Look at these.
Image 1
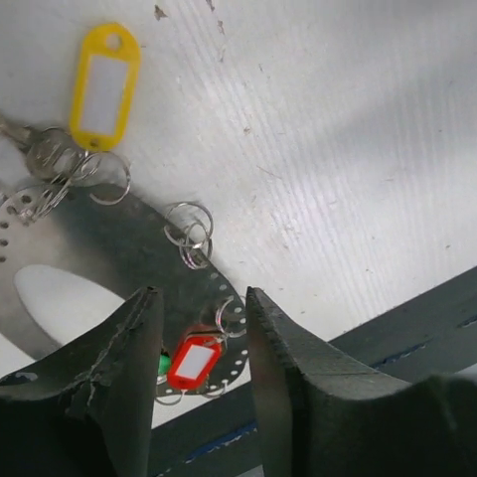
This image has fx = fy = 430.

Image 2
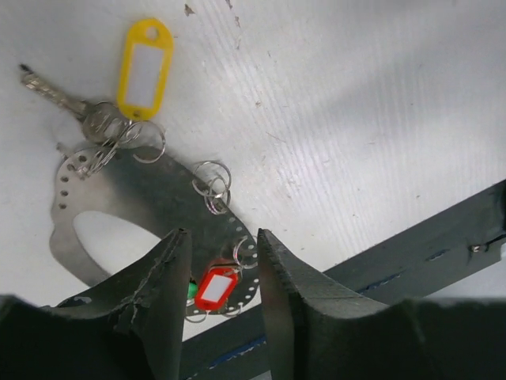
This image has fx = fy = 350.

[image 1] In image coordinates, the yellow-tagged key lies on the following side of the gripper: left.
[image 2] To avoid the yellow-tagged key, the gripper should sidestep right.
